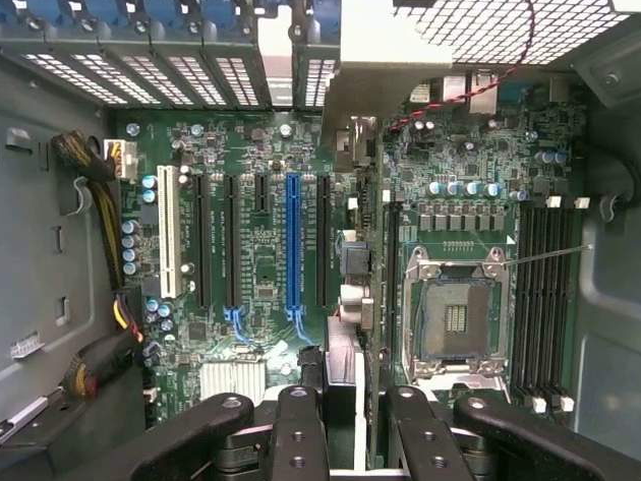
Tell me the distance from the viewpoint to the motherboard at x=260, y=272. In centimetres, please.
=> The motherboard at x=260, y=272 sits about 27.7 centimetres away.
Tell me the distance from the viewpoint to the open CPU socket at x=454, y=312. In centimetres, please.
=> The open CPU socket at x=454, y=312 sits about 28.7 centimetres away.
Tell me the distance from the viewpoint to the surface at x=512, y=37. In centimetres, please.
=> The surface at x=512, y=37 sits about 19.7 centimetres away.
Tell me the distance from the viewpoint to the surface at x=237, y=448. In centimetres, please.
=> The surface at x=237, y=448 sits about 9.5 centimetres away.
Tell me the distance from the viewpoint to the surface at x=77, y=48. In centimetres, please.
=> The surface at x=77, y=48 sits about 16.2 centimetres away.
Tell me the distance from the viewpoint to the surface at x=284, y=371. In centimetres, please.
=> The surface at x=284, y=371 sits about 28.1 centimetres away.
